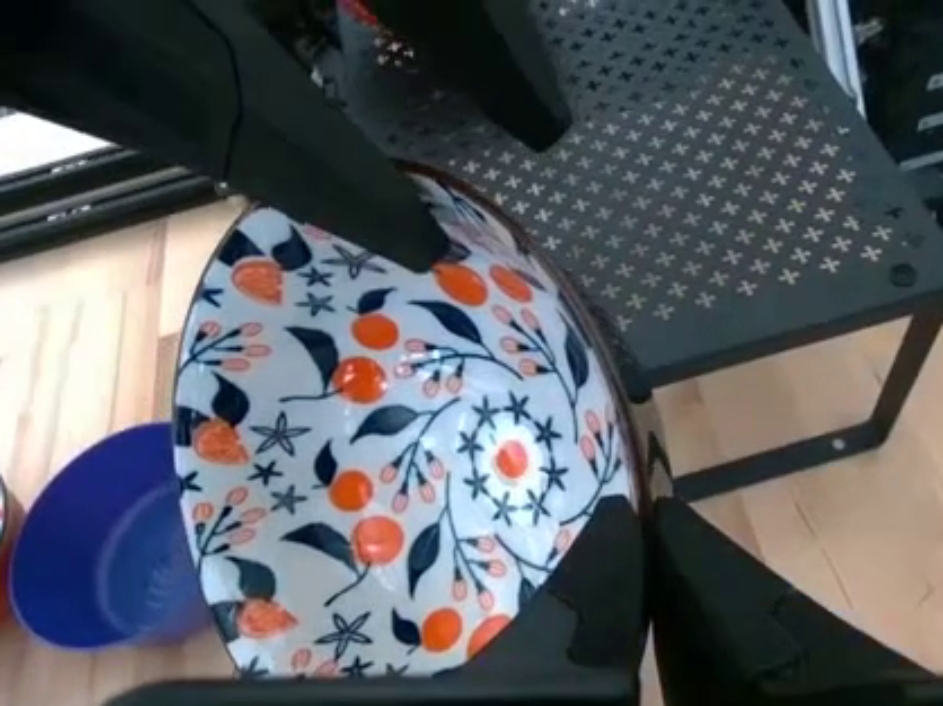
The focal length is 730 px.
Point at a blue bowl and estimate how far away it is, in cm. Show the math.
Location: (102, 574)
Edge pixels: (79, 457), (118, 644)
Apparent size = sqrt((118 - 79)^2 + (644 - 457)^2) = 191 px
True size ≈ 10.1 cm
Depth = focal length * true size / apparent size = 730 * 10.1 / 191 = 38.6 cm
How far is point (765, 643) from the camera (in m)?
0.064
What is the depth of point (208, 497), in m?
0.167
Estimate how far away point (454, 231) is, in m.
0.140
